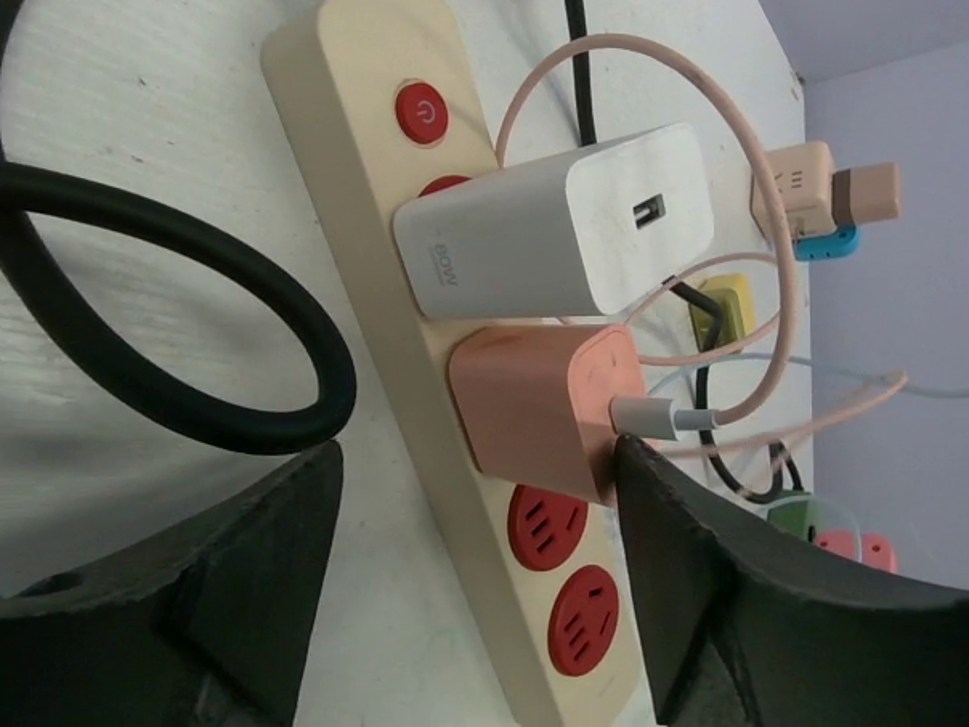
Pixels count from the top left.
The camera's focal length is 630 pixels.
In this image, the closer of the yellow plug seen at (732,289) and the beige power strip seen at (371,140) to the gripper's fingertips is the beige power strip.
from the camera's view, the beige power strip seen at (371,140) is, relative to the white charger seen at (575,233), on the left.
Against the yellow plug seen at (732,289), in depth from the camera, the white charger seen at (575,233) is closer.
